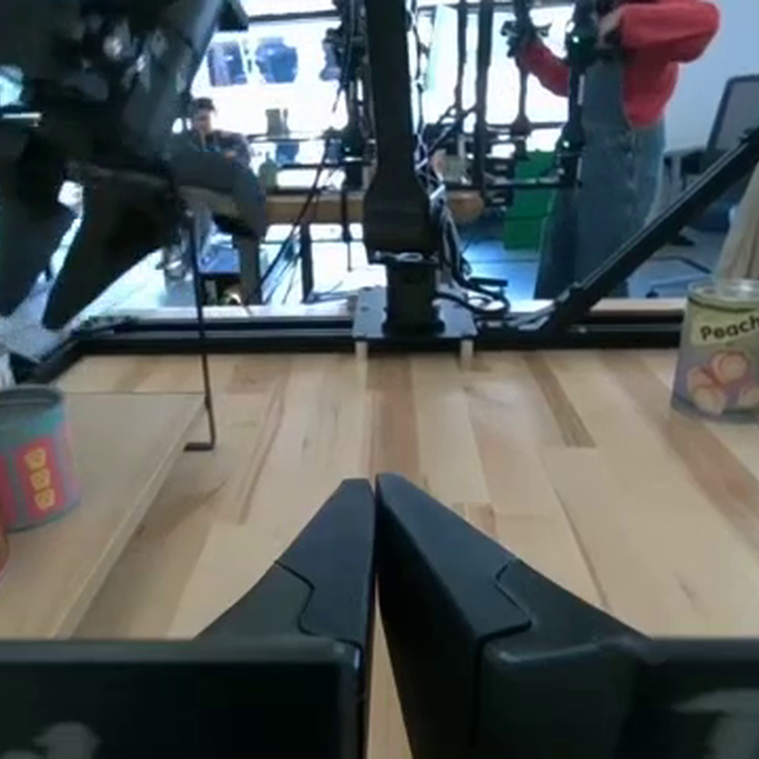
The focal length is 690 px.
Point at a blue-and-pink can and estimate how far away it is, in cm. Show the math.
Position in the image: (20, 412)
Endpoints: (15, 389), (46, 520)
Size in pixels = √((46 - 15)² + (520 - 389)²) = 135 px
Real size ≈ 7.7 cm
Depth = focal length · real size / size in pixels = 690 · 7.7 / 135 = 39.4 cm
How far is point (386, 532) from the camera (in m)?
0.09
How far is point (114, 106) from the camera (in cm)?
30.9
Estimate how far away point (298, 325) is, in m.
0.76
